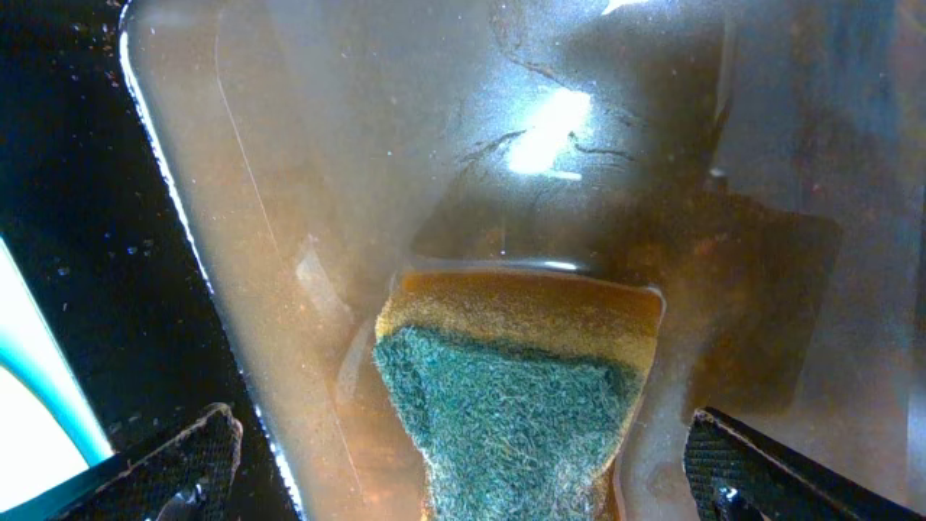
Question: how much do we shift the wrist sideways to center the fingers on the green-topped yellow sponge at (505, 391)
Answer: right: 0.9 cm

Question: The green-topped yellow sponge at (505, 391) — depth?
A) 5.4 cm
B) 8.4 cm
Answer: B

